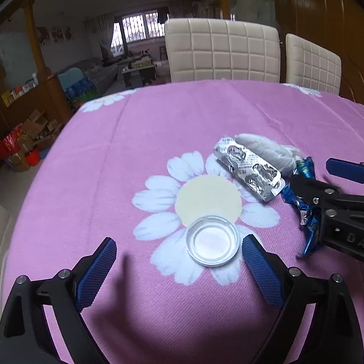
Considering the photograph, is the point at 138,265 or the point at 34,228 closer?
the point at 138,265

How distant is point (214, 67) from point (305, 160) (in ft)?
1.57

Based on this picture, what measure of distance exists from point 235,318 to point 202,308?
0.03 metres

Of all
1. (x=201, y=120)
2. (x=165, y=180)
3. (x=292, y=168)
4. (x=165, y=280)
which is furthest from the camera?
(x=201, y=120)

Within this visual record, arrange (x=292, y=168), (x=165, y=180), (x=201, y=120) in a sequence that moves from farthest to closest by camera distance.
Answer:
1. (x=201, y=120)
2. (x=165, y=180)
3. (x=292, y=168)

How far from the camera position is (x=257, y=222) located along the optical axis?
0.433ft

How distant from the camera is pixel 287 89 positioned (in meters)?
0.35

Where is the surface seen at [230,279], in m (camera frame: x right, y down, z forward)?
(0.035, 0.069, 0.104)

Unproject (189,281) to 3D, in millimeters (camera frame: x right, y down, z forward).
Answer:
(6, 70, 106)

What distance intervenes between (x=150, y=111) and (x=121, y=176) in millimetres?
153

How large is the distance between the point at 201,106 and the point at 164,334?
306 millimetres

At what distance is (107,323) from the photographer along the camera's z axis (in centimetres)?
8.5

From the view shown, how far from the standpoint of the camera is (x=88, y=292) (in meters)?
0.06

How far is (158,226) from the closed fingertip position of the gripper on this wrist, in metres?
0.02

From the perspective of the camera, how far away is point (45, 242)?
13.0 cm

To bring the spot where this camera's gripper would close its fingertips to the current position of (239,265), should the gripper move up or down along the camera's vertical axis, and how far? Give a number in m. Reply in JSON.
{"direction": "down", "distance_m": 0.019}

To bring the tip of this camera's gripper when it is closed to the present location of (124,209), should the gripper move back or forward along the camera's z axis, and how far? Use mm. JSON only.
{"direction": "forward", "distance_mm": 23}

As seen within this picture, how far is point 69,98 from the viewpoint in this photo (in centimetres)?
174.5

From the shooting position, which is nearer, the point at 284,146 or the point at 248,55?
the point at 284,146

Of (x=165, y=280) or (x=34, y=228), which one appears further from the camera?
(x=34, y=228)

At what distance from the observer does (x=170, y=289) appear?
0.338 feet

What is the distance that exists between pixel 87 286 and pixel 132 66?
3.50 meters

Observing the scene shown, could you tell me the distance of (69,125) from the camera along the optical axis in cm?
30.6

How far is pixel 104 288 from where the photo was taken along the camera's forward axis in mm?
103

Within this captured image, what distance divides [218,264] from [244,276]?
0.02m

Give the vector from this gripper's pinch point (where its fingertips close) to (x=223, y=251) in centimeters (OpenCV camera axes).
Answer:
(3.4, 1.0, -1.0)

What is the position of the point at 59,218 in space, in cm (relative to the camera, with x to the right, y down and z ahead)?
(-13.2, 3.8, 14.9)
